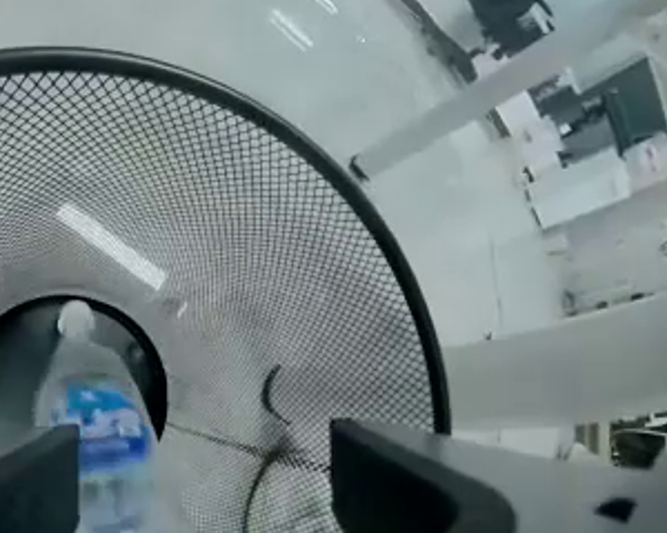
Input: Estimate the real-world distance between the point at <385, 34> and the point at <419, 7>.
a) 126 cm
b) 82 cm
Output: a)
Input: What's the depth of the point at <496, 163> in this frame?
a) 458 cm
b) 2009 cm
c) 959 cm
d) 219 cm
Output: d)
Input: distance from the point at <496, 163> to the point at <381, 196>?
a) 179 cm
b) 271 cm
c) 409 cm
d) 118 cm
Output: a)
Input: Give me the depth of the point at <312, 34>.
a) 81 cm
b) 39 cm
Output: a)
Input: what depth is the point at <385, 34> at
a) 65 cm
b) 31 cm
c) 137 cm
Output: c)
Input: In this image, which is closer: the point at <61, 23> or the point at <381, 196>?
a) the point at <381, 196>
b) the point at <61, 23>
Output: b)
